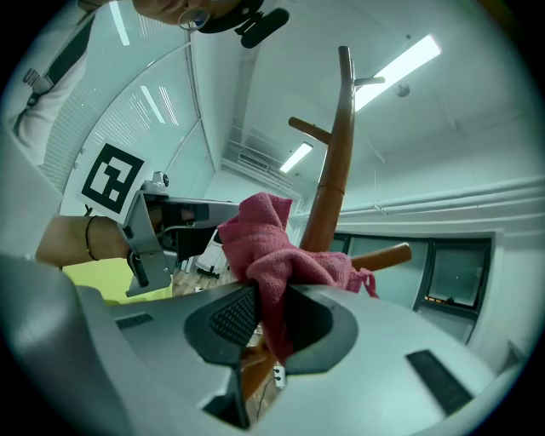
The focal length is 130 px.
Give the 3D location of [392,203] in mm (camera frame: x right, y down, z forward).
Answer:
(1868, -235, 1583)

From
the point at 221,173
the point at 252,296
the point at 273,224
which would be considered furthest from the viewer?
the point at 221,173

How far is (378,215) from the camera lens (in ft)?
5.392

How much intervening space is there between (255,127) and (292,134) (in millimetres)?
802

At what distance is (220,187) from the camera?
3.460 metres

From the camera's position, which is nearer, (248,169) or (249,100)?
(249,100)

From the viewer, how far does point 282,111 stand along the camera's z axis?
1.819 m

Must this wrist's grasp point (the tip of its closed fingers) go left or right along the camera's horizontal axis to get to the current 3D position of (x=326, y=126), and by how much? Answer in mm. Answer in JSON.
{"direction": "right", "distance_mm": 894}

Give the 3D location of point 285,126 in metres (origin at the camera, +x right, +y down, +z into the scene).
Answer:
(0.228, -1.704, 2.095)

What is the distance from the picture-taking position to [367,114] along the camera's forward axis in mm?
1285

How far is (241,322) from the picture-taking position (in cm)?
7.1

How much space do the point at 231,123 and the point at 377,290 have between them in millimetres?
4321

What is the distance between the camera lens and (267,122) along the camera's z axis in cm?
212.6

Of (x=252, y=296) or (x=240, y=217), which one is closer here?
(x=252, y=296)

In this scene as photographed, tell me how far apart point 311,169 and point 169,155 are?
2858 millimetres

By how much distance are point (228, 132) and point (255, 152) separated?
81.5cm

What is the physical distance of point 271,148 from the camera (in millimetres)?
2788

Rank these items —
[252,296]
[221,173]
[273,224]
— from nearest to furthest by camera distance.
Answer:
[252,296] < [273,224] < [221,173]

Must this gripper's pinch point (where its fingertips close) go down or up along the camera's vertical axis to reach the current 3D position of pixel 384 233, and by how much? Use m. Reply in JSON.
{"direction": "down", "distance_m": 0.190}

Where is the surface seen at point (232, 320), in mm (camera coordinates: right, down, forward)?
(-24, 62, 64)

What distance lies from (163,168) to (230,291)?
2082mm

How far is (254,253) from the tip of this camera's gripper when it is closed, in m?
0.025

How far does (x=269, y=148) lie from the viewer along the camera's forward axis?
9.198ft

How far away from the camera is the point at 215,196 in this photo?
342.0cm

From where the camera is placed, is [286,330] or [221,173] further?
[221,173]

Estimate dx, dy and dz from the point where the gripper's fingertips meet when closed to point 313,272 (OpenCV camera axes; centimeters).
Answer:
(3.8, -1.0, -1.3)

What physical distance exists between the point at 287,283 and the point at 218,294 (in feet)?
0.171
